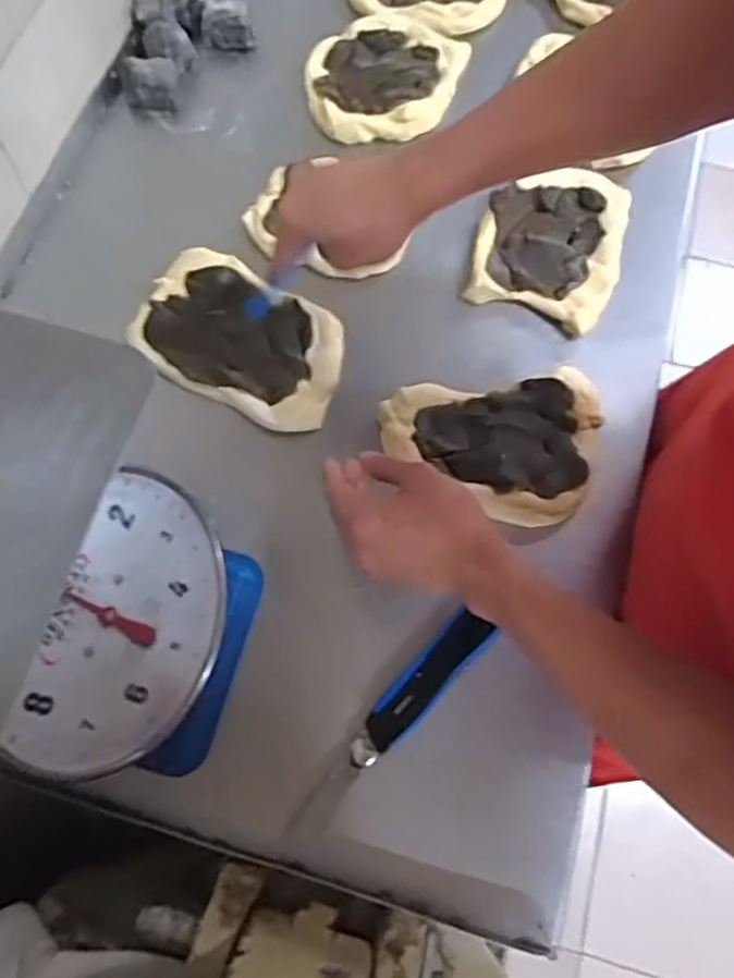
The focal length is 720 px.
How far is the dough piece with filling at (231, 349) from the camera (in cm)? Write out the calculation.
Edges: (152, 287), (335, 392)
Physical span ≈ 19.1 cm
Span in pixels = √((335 − 152)² + (392 − 287)²) = 211 px
Distance = focal length × physical span / span in pixels = 720 × 19.1 / 211 = 65.2 cm
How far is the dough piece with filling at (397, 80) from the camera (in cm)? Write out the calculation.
Edges: (304, 66), (466, 66)
Physical span ≈ 17.2 cm
Span in pixels = 466 − 304 = 162 px
Distance = focal length × physical span / span in pixels = 720 × 17.2 / 162 = 76.4 cm
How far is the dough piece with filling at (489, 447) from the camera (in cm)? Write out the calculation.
Edges: (377, 421), (603, 421)
Physical span ≈ 19.4 cm
Span in pixels = 603 − 377 = 226 px
Distance = focal length × physical span / span in pixels = 720 × 19.4 / 226 = 61.8 cm
